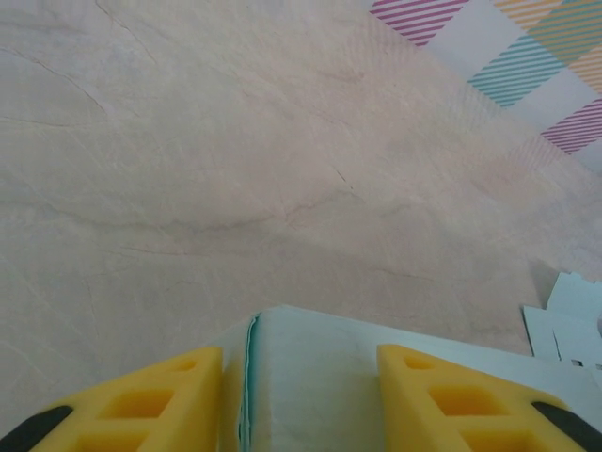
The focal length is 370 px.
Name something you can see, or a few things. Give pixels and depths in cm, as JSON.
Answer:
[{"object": "flat sheets", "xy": [574, 320], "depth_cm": 36.7}, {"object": "box", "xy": [320, 334], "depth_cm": 9.8}]

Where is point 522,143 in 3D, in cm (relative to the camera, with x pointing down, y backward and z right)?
(-11.4, -50.1, 31.1)

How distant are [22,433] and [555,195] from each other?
1.915ft

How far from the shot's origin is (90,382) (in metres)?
0.148

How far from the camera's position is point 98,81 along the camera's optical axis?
0.675 feet

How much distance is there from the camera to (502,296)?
0.325 m

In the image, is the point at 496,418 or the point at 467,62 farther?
the point at 467,62

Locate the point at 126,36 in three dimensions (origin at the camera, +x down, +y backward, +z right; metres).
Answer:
(-0.119, -0.229, -0.106)

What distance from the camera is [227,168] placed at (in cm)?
22.8

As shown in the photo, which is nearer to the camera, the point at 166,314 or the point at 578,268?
the point at 166,314

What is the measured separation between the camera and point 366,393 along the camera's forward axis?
0.294 feet

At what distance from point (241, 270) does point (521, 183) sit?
0.397m

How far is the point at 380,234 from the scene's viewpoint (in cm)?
27.5

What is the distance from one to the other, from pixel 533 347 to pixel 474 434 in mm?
320

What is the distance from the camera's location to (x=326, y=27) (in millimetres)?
358

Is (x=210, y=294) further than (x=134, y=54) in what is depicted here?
No

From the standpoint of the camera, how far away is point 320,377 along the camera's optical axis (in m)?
0.089

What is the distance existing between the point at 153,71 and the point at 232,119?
5.6 cm
